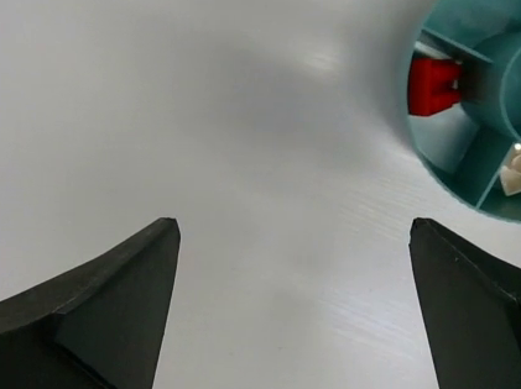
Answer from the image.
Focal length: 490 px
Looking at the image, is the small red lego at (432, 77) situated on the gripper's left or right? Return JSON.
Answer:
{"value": "right"}
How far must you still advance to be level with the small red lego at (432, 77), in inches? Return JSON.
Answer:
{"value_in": 5.3}
